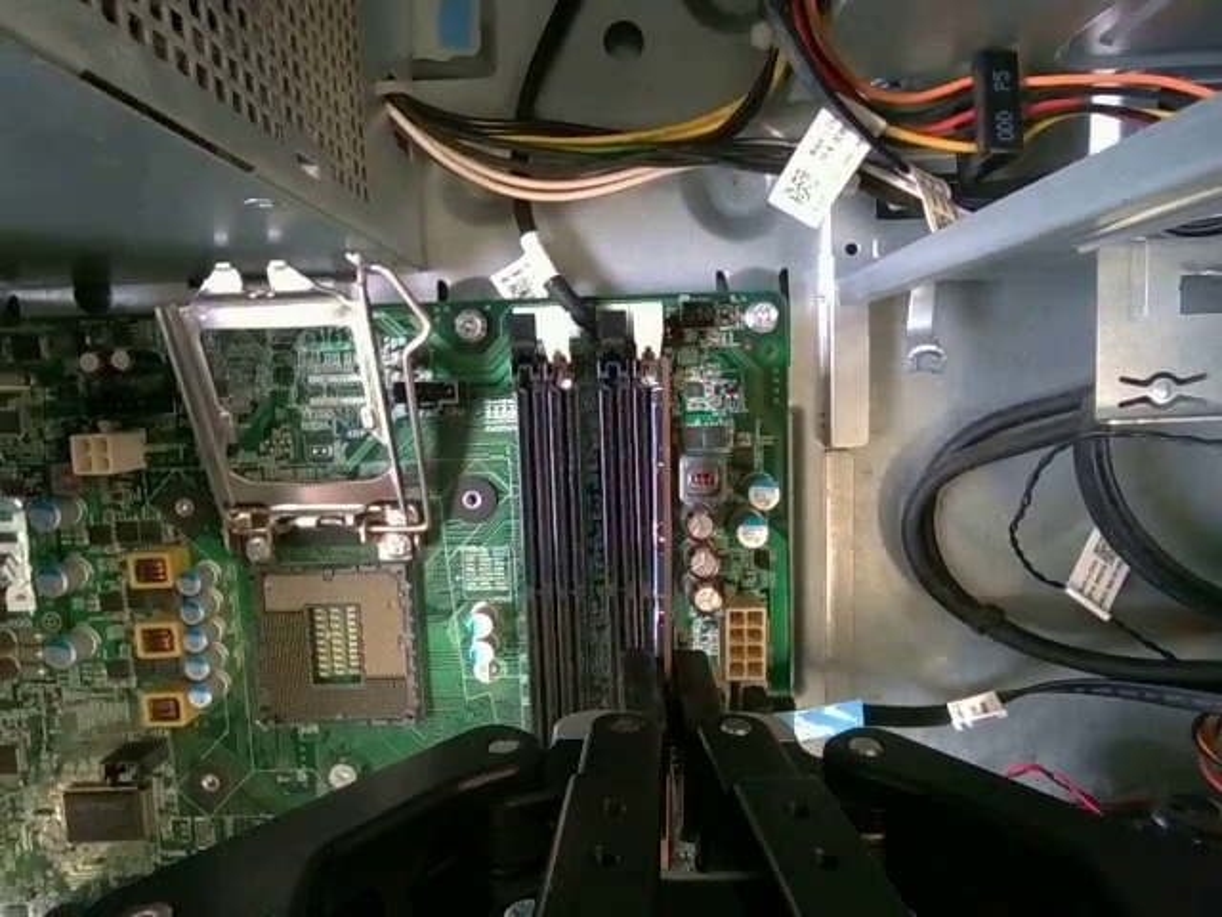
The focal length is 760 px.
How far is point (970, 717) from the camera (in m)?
0.189
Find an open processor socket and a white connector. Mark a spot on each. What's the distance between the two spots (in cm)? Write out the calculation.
Open processor socket: at (335, 640), depth ≈ 19.5 cm
White connector: at (745, 648), depth ≈ 18.4 cm
Difference across the image ≈ 10.4 cm
Depth difference = 19.5 - 18.4 = 1.1 cm
Straight-line distance = √(difference across the image² + depth difference²) = √(10.4² + 1.1²) = 10.5 cm
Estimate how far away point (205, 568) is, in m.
0.191
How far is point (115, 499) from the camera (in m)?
0.191
